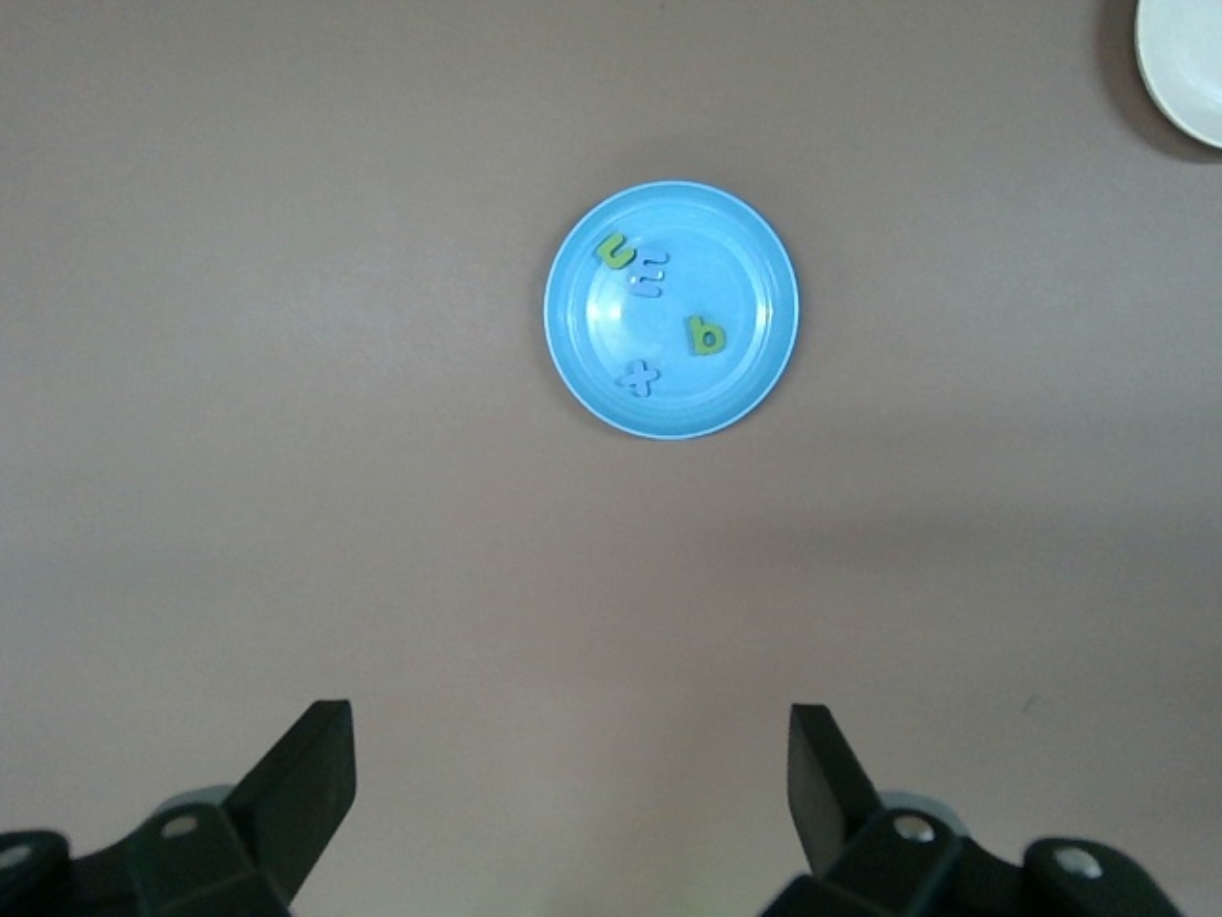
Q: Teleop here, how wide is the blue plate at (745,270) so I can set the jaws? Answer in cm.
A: 20.0 centimeters.
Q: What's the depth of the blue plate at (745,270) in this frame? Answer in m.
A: 0.590 meters.
